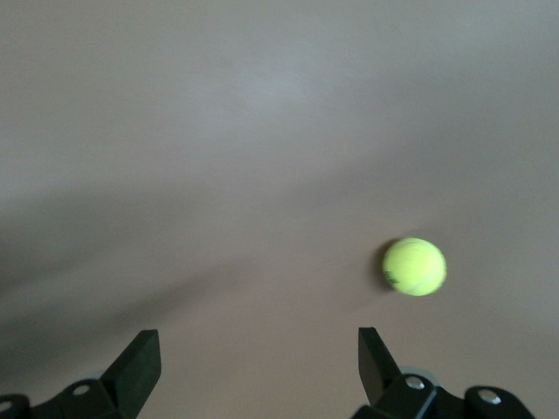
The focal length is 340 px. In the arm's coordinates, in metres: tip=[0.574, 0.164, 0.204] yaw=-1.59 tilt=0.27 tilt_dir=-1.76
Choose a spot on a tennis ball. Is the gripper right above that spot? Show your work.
Tennis ball: pixel (414, 265)
Where the gripper would land: (218, 237)
Error right in the image ≈ 0.213 m
Error up in the image ≈ -0.040 m
Image right, in the arm's axes = (cos(yaw), sin(yaw)) = (cos(-1.59), sin(-1.59)) = (-0.019, -1.000)
Image up, in the arm's axes = (-sin(yaw), cos(yaw)) = (1.000, -0.019)
Move = error right × image right + error up × image up = 0.213 × (-0.019, -1.000) + (-0.040) × (1.000, -0.019) = (-0.044, -0.212) m
Goal = tip + move = (0.574, 0.164) + (-0.044, -0.212) = (0.530, -0.048) m
Distance to move = √((-0.044)² + (-0.212)²) = 0.217 m
Lined up (within 0.02 m)? 0.217 ≥ 0.02, so no
